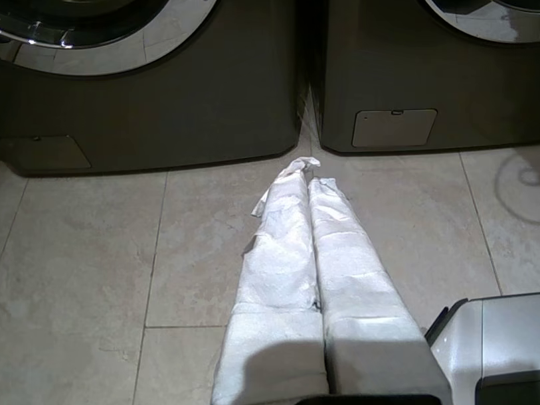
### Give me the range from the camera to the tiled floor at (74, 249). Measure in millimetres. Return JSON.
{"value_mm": 921}

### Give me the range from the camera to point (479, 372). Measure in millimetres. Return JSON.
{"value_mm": 505}

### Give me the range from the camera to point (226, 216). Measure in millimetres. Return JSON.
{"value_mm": 944}

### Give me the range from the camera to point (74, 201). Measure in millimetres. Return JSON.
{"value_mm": 992}

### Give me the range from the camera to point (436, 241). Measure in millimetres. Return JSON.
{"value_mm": 877}

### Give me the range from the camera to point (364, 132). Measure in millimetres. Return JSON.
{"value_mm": 930}

